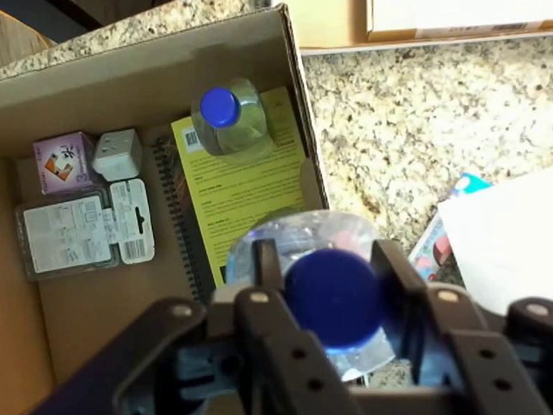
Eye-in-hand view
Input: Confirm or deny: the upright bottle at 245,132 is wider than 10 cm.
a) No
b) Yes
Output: a) No
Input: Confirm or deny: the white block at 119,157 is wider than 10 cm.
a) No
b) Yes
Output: a) No
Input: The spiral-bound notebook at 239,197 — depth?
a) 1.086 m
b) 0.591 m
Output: b) 0.591 m
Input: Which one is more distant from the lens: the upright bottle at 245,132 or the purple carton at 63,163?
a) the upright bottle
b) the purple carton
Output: b) the purple carton
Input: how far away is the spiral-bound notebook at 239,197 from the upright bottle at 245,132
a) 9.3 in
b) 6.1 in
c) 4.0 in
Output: b) 6.1 in
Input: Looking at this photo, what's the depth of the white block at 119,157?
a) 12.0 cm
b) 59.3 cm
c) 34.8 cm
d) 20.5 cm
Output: b) 59.3 cm
